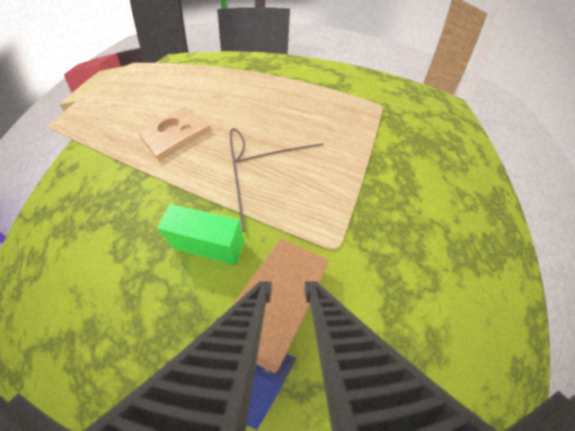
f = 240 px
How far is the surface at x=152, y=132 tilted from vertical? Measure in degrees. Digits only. 89
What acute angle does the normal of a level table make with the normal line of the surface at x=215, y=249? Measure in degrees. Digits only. 90
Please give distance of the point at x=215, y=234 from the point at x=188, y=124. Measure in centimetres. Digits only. 20.8
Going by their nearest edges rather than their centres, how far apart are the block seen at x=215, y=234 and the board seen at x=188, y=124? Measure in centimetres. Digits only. 11.2
